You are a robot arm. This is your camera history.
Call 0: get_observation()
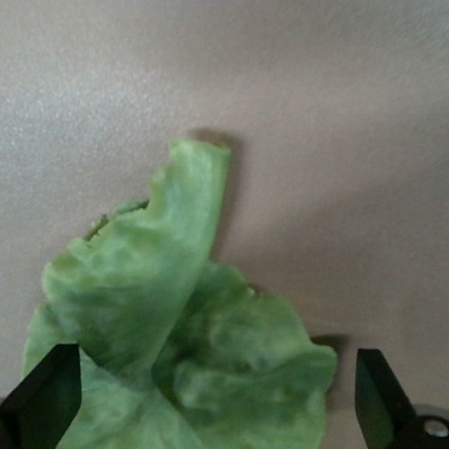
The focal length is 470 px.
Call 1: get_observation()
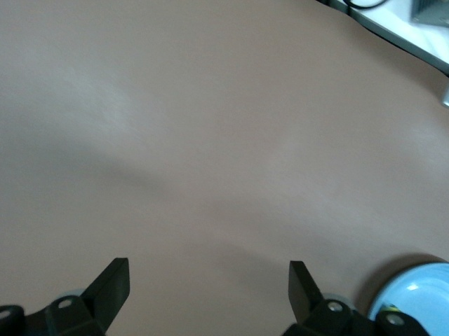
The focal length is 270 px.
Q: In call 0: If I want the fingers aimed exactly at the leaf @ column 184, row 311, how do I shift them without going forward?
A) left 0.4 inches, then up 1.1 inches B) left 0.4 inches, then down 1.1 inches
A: A) left 0.4 inches, then up 1.1 inches
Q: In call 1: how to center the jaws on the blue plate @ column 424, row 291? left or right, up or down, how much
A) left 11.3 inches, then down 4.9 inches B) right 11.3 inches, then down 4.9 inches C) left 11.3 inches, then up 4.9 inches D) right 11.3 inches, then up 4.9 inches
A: B) right 11.3 inches, then down 4.9 inches
